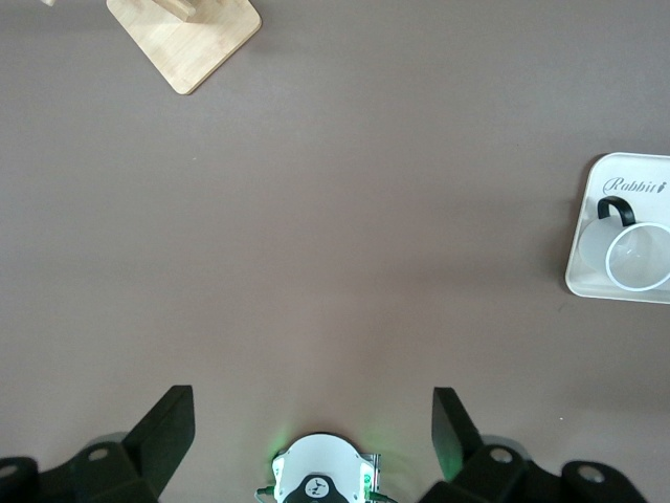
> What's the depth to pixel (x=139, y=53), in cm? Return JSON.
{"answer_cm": 58.5}
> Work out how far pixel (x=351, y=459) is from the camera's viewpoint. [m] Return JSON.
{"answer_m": 0.723}
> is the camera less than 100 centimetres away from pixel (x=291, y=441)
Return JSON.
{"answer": true}
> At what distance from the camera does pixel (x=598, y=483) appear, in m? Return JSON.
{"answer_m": 0.092}
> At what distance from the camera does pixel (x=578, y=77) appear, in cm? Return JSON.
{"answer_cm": 56.0}
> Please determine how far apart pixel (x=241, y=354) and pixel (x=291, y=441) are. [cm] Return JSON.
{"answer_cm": 19.6}
